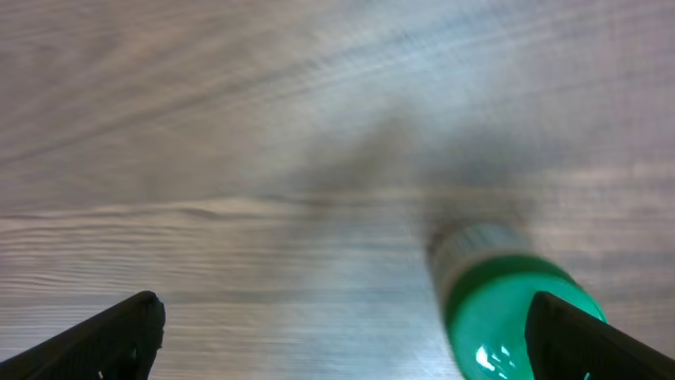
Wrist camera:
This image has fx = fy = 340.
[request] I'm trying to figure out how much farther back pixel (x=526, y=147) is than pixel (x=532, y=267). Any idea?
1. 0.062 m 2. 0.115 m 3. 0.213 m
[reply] 1
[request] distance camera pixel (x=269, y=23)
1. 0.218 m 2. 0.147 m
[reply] 1
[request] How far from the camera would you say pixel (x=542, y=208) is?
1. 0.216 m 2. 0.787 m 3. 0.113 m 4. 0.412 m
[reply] 1
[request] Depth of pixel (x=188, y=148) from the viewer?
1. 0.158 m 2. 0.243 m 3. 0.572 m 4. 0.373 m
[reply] 2
